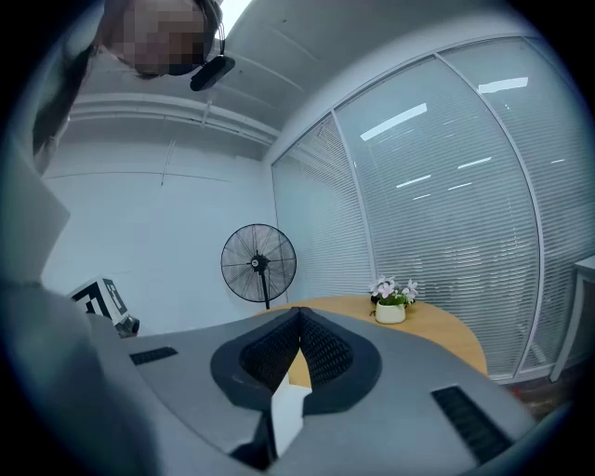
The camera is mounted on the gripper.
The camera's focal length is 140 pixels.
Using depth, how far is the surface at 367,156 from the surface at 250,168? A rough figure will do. The distance is about 1.6 metres.
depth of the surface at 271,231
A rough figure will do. I'd say 1.4 metres.
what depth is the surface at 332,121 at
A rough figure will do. Depth: 1.1 metres.
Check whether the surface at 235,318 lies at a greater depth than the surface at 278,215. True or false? false
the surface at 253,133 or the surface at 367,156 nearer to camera The surface at 367,156, I think.
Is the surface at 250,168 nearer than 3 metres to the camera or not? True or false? true
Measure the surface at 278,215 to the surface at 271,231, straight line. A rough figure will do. Estimated: 0.4 metres.
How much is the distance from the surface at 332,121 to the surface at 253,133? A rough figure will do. Straight line: 1.1 metres.
